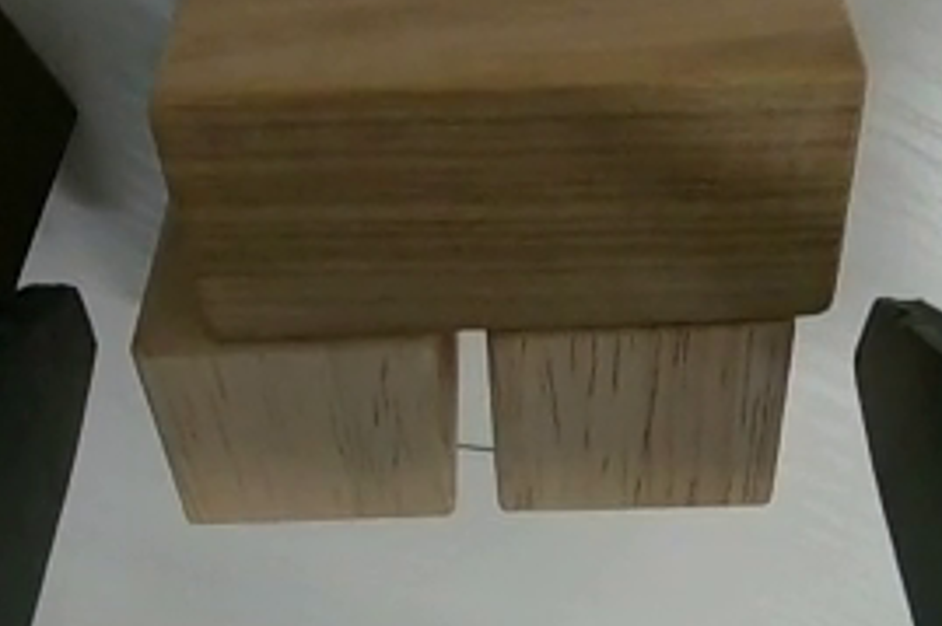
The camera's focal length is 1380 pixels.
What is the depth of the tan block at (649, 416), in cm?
13.9
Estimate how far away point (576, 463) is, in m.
0.14
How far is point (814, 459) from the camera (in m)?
0.19
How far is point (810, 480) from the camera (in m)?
0.19
